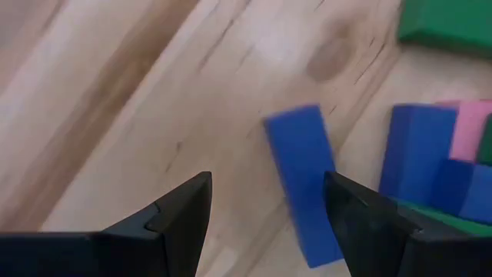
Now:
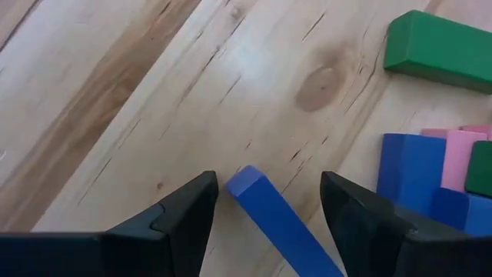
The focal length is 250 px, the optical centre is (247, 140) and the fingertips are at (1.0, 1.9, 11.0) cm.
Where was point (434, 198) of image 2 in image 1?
[442, 168]
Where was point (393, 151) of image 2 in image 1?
[402, 122]
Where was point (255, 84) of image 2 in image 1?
[268, 55]
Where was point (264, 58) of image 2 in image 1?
[276, 29]
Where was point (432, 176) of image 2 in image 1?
[440, 147]
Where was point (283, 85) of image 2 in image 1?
[294, 57]
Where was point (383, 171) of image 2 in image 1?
[391, 140]
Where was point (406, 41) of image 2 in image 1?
[418, 10]
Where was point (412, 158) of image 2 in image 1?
[420, 128]
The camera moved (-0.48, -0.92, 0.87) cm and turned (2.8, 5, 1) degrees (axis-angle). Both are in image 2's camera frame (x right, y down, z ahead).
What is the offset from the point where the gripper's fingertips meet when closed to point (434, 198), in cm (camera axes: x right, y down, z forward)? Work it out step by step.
In image 1: (442, 168)
Lens distortion: small
Without the rotation = (442, 168) rotated by (-2.8, -5, -1) degrees = (411, 175)
Disparity in x = 411 - 434 = -23 px
Pixels from centre = 411 - 247 = 164 px
Depth = (focal length * move right - pixels from centre * move ahead) / disparity = (250 * (-0.48) - 164 * 0.87) / (-23) = (-120 - 142.68) / (-23) = -262.68 / (-23) = 11.4 cm
Right of the camera ≈ 8.7 cm
Down from the camera ≈ 2.7 cm
Offset = (right, down, depth) - fingertips = (8.7, 2.7, 11.4) - (1.0, 1.9, 11.0) = (7.7, 0.8, 0.4) cm
Would the fingertips close on that exact spot? no
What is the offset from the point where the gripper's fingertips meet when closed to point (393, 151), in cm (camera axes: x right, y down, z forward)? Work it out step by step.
In image 1: (402, 122)
Lens distortion: small
Without the rotation = (402, 122) rotated by (-2.8, -5, -1) degrees = (373, 132)
Disparity in x = 373 - 393 = -20 px
Pixels from centre = 373 - 247 = 126 px
Depth = (focal length * move right - pixels from centre * move ahead) / disparity = (250 * (-0.48) - 126 * 0.87) / (-20) = (-120 - 109.62) / (-20) = -229.62 / (-20) = 11.5 cm
Right of the camera = (x - centre x) * depth / focal length = (393 - 247) * 11.5 / 250 = 6.7 cm
Down from the camera = (y - centre y) * depth / focal length = (151 - 140) * 11.5 / 250 = 0.5 cm
Offset = (right, down, depth) - fingertips = (6.7, 0.5, 11.5) - (1.0, 1.9, 11.0) = (5.7, -1.4, 0.5) cm
Would the fingertips close on that exact spot? no
